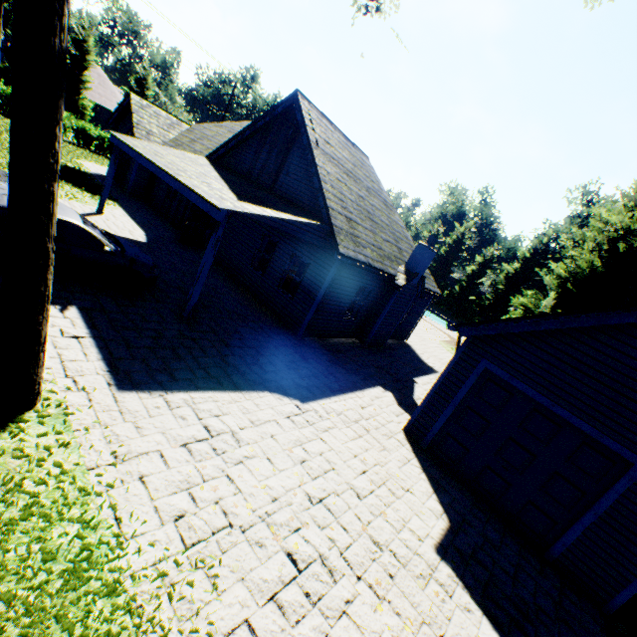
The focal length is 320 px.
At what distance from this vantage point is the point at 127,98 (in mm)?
18844

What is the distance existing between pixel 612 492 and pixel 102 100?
58608 millimetres

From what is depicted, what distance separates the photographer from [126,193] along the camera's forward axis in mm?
19328

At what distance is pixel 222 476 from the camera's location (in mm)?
5047

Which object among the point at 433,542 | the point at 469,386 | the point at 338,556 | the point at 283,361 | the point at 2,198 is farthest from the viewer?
the point at 283,361

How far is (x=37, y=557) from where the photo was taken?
10.5 feet

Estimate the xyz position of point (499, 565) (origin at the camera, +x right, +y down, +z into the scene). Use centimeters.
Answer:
(351, 481, 620)

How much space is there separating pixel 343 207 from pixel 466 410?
7959 millimetres

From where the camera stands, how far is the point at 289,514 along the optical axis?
501 centimetres

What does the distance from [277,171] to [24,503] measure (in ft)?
41.5

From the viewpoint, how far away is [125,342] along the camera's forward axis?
6836mm

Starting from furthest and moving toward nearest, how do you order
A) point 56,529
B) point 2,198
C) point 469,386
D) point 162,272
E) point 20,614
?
point 162,272 > point 469,386 > point 2,198 > point 56,529 > point 20,614

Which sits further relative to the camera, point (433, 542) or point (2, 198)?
point (2, 198)

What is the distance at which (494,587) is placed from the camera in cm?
565

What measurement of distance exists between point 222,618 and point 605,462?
7701 millimetres

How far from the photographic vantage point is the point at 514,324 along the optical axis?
7277mm

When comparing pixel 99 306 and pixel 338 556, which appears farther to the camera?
pixel 99 306

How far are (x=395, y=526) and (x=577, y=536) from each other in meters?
4.29

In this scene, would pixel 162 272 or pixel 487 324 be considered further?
pixel 162 272

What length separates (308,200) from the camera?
39.4 ft

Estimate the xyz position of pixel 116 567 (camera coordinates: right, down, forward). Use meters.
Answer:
(-2.14, 2.65, 3.38)

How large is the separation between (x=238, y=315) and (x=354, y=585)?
830 cm

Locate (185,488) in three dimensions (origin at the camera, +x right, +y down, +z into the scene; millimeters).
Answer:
(-1913, 2443, 4586)
